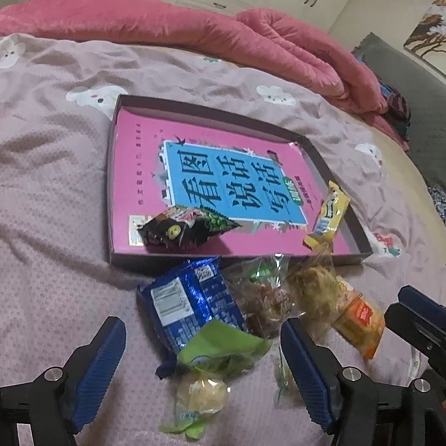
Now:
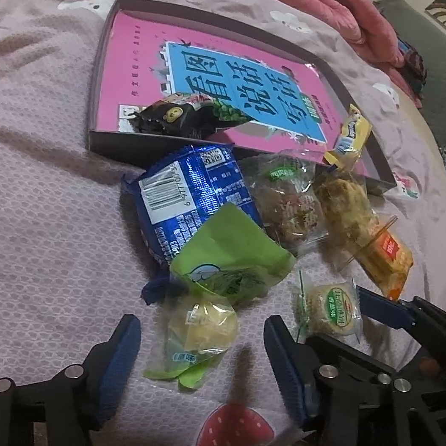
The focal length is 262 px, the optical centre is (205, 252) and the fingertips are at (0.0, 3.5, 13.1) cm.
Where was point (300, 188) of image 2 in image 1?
[275, 284]
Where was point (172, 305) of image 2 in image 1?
[179, 380]
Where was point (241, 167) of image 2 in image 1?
[227, 275]
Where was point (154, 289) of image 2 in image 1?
[165, 368]
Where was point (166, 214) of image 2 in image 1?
[172, 318]
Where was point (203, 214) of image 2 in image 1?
[199, 317]
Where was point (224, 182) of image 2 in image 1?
[213, 292]
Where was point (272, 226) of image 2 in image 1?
[253, 315]
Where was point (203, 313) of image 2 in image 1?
[201, 386]
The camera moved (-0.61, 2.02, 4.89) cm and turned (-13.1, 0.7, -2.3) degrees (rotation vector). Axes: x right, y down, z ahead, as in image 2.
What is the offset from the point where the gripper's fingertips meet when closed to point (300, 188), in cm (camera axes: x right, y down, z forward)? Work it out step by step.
Match in image 1: (275, 284)
Lens distortion: too large to triangulate
Estimated depth: about 14.7 cm
Right of the camera: about 5.7 cm
Down from the camera: about -3.8 cm
From the fingertips = (right, down, depth) - fingertips = (5.7, -3.8, 14.7) - (0.0, 3.5, 13.1) = (5.7, -7.3, 1.6) cm
Would closing now pinch that exact spot? no
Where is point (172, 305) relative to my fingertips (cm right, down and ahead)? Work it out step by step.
Match in image 1: (179, 380)
Lens distortion: too large to triangulate
Estimated depth: about 12.4 cm
Right of the camera = (x - centre x) * depth / focal length = (172 - 205) * 12.4 / 262 = -1.6 cm
Down from the camera = (y - centre y) * depth / focal length = (305 - 252) * 12.4 / 262 = 2.5 cm
From the fingertips = (right, down, depth) - fingertips = (-1.6, 2.5, 12.4) - (0.0, 3.5, 13.1) = (-1.6, -1.0, -0.7) cm
Would closing now pinch that exact spot? maybe
